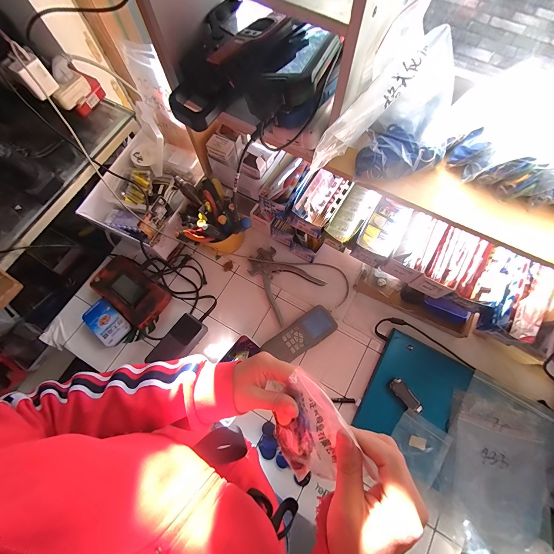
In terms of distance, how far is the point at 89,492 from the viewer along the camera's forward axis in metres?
0.183

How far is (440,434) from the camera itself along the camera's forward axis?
0.509 metres

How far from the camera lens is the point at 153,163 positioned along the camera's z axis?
625 millimetres

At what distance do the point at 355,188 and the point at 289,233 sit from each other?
172mm

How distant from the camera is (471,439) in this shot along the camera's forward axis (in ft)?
1.630

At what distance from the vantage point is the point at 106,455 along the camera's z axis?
0.206m

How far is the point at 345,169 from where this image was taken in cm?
40.6

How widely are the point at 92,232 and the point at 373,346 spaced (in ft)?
2.622

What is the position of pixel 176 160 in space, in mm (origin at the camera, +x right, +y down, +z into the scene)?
(-221, -256, 600)

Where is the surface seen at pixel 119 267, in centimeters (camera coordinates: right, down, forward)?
(-36.1, -2.1, 62.6)

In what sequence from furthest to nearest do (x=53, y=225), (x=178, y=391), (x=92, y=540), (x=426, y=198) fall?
(x=53, y=225), (x=426, y=198), (x=178, y=391), (x=92, y=540)

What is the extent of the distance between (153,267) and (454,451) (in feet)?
2.381

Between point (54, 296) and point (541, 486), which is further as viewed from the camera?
point (54, 296)

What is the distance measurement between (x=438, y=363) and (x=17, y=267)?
1.051 m

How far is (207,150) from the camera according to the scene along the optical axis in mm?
537

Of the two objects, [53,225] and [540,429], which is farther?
[53,225]

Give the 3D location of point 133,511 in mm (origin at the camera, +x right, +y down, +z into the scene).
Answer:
(-99, 162, 189)

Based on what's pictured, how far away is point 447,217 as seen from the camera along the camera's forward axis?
1.226 feet

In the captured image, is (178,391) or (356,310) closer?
(178,391)

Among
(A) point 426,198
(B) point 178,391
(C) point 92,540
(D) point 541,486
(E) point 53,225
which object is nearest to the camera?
(C) point 92,540

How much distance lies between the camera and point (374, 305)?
2.029 feet

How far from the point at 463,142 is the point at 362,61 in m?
0.174

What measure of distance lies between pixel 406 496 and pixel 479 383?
469 mm
